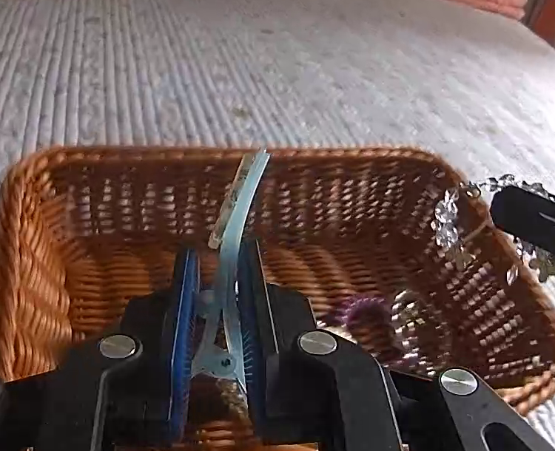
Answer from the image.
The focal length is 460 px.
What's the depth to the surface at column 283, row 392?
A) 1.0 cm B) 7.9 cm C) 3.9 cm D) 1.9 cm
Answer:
B
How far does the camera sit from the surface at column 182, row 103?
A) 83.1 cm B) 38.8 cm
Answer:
B
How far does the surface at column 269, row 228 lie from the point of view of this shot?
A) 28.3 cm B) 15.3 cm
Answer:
A
